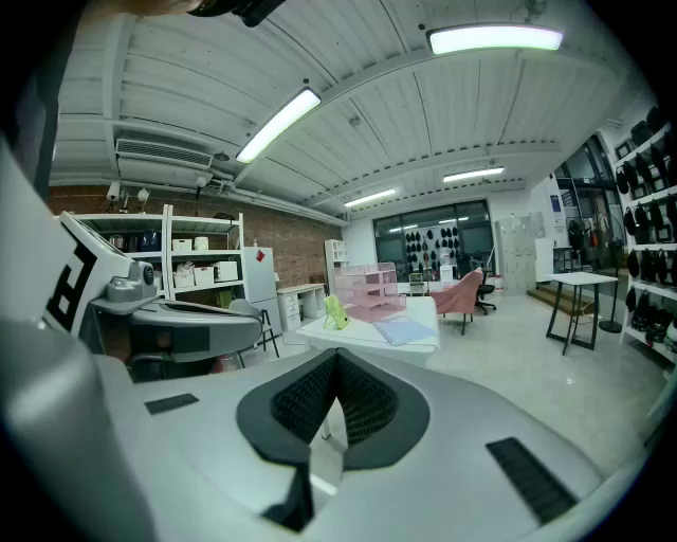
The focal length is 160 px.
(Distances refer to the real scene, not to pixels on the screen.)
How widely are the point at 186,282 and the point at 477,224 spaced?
615.6 centimetres

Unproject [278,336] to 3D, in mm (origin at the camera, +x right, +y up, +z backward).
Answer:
(-986, -1140, -2571)

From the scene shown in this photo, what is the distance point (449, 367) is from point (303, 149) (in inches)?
131.20

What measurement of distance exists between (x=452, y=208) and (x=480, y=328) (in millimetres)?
3518

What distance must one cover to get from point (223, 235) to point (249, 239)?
0.51m

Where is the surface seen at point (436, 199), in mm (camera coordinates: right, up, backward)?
(2775, 1953, -3791)

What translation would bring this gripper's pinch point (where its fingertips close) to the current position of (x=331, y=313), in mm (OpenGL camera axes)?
(-12, -148, -616)

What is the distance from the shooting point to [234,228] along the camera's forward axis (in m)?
2.59

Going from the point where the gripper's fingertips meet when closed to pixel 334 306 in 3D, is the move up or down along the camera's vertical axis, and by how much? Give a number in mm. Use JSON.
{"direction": "down", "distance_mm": 124}

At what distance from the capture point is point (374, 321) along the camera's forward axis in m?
0.75

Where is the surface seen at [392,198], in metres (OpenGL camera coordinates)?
(1.653, 2.077, -4.264)

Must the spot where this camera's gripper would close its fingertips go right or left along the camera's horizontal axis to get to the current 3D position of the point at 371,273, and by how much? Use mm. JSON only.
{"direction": "right", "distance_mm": 183}

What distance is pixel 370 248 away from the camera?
502.5 centimetres

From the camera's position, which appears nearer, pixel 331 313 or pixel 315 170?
pixel 331 313

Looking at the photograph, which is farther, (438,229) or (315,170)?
(438,229)

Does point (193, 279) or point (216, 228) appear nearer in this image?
point (193, 279)

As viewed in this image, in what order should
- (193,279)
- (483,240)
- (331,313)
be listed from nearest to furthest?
(331,313), (193,279), (483,240)

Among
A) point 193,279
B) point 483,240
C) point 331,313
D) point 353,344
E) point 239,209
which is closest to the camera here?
point 353,344

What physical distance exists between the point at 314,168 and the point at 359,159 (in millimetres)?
812

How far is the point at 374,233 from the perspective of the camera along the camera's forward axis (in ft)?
16.70

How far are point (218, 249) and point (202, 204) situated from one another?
2.684 feet

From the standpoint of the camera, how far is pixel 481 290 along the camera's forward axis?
7.240 feet

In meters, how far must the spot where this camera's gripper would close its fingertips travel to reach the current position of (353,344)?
0.52

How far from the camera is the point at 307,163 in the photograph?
7.998 feet

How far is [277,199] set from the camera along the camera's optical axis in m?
2.97

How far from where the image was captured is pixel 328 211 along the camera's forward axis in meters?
4.82

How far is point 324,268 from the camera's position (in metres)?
4.60
